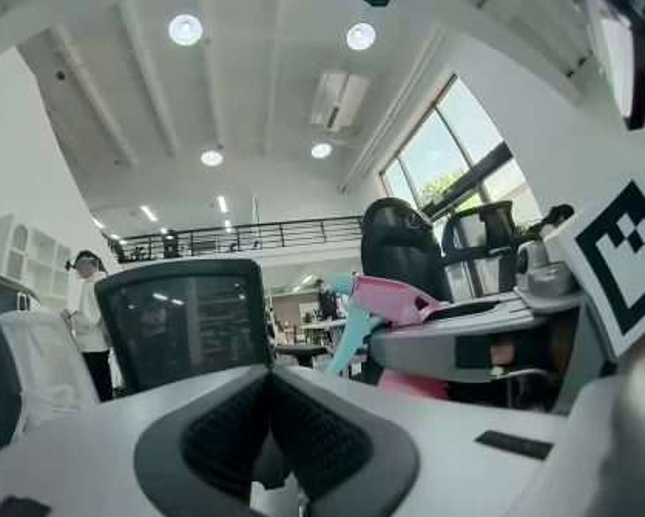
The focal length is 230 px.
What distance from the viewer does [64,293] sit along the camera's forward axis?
158.3 centimetres

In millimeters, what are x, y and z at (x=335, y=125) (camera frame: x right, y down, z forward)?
(370, -2782, 4595)

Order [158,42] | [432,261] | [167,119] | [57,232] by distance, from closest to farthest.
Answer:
[432,261]
[57,232]
[158,42]
[167,119]

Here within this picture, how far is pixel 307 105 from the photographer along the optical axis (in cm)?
477.8

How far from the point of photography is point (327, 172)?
21.712 ft

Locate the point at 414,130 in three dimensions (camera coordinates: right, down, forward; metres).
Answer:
(2.122, -2.762, 4.799)

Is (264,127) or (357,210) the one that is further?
(357,210)

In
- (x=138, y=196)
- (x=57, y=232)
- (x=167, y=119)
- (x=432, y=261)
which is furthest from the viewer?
(x=138, y=196)

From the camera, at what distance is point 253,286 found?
1.685ft

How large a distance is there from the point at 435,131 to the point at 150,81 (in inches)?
233.15

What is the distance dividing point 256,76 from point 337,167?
340.7 cm

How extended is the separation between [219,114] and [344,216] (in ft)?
13.559

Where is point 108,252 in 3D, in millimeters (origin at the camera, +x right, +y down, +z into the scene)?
(-3481, -78, 2832)

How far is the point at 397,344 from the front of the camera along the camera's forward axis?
0.150 metres

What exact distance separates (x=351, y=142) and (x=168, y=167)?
4.926 m

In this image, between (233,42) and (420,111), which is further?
(420,111)

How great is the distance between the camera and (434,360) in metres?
0.132

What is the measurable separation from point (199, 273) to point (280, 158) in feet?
21.264

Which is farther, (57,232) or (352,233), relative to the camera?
(352,233)

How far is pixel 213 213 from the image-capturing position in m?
5.838

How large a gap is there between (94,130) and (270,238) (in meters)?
5.312

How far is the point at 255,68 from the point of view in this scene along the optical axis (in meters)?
3.735

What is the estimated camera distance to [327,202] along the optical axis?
21.431ft
